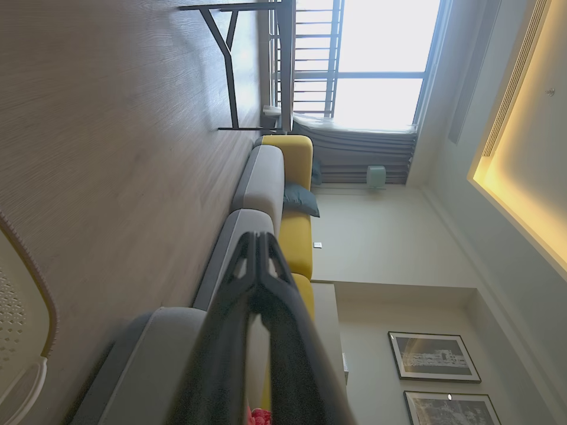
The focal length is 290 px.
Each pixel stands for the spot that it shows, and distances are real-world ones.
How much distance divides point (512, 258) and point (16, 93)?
3023mm

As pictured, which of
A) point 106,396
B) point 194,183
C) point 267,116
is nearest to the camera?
point 106,396

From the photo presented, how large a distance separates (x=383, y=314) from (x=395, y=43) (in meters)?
2.864

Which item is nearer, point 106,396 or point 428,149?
point 106,396

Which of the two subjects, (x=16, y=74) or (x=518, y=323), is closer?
(x=16, y=74)

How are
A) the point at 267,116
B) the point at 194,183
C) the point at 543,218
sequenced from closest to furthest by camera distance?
the point at 194,183 < the point at 543,218 < the point at 267,116

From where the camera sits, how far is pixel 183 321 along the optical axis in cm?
75.2

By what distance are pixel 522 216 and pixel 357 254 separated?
4.306 feet

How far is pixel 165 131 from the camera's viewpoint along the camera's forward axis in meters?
1.041

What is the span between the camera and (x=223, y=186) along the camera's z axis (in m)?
1.827

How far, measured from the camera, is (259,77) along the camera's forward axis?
2.995m

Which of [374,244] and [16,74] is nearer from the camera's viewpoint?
[16,74]

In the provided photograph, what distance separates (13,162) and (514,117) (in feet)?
10.117

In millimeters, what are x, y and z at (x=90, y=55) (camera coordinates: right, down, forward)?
(-466, -380, 644)

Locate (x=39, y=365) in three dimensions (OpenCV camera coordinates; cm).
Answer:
(-33.4, 21.0, 37.0)

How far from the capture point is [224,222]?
1.890 meters

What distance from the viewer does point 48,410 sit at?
1.823 feet

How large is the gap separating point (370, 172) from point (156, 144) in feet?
9.791

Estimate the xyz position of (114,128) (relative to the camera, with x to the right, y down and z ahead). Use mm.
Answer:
(-464, -231, 752)

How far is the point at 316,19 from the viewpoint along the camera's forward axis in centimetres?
306.8

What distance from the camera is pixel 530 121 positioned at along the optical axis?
2.191 meters

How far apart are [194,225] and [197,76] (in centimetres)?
71.5

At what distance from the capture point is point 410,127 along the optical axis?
3527 millimetres
